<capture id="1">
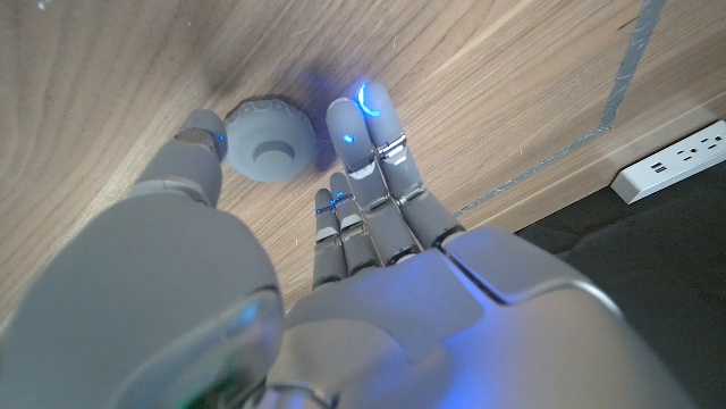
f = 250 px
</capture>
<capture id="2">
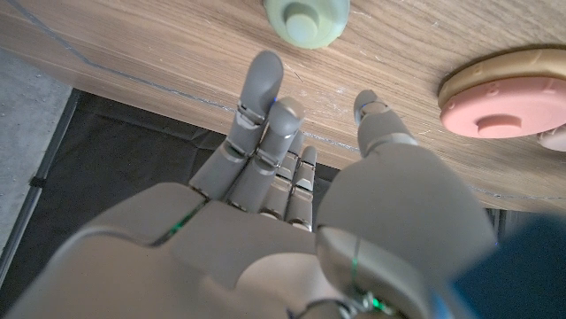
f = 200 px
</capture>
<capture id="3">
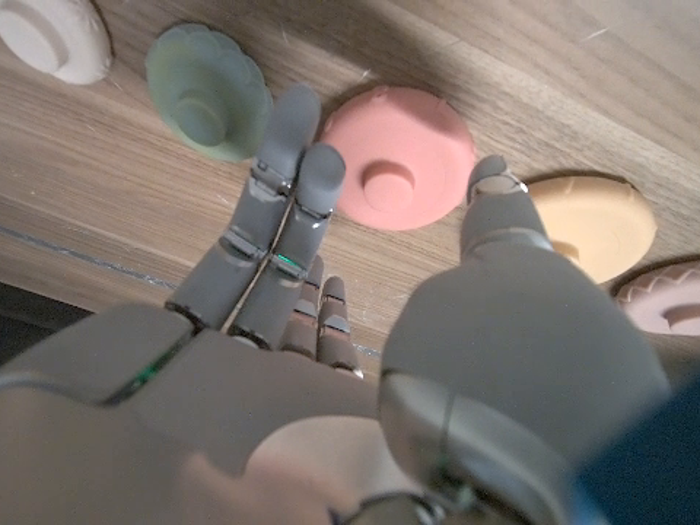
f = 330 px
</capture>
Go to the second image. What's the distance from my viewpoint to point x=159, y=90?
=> 41.8 cm.
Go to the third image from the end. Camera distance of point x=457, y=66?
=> 17.5 cm.
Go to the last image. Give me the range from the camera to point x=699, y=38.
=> 12.8 cm.
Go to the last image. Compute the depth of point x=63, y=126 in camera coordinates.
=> 21.4 cm.
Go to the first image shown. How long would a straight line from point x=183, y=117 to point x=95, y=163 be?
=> 6.2 cm.
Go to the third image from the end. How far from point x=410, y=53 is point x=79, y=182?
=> 22.3 cm.
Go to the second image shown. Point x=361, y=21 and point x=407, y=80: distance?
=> 8.7 cm.
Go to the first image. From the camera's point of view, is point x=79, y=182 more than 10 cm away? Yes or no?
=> Yes.
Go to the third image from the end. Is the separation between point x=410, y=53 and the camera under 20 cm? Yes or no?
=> Yes.
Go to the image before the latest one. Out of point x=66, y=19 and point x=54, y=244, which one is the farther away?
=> Point x=54, y=244.
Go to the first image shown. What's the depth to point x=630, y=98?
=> 27.0 cm.
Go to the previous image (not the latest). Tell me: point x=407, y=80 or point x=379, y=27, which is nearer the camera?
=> Point x=379, y=27.
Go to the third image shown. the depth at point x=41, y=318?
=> 53.5 cm.
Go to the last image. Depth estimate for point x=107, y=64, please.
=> 16.1 cm.
